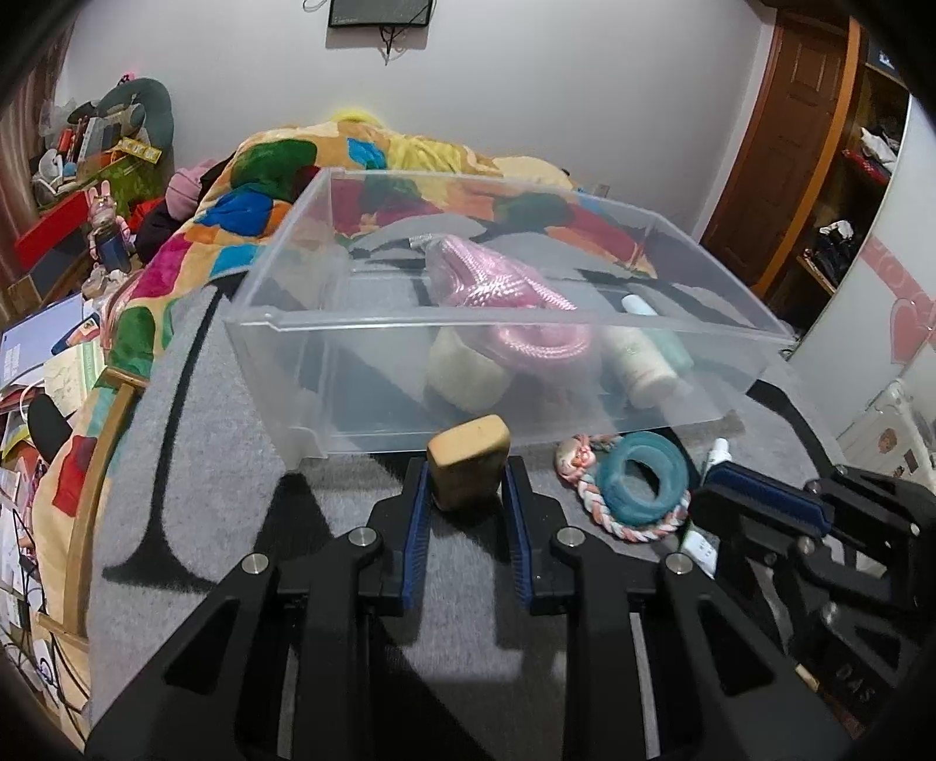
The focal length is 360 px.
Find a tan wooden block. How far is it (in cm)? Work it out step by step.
Location: (468, 460)
Edge pixels: (430, 475), (508, 452)
Apparent span = sqrt((508 - 430)^2 + (475 - 452)^2) = 81 px
Physical span ≈ 2.5 cm
Distance = focal length * physical span / apparent span = 360 * 2.5 / 81 = 11.1 cm
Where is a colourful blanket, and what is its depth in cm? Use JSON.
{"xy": [281, 176], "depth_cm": 48.2}
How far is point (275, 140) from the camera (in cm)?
49.1
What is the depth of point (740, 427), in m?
0.185
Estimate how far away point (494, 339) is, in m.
0.102
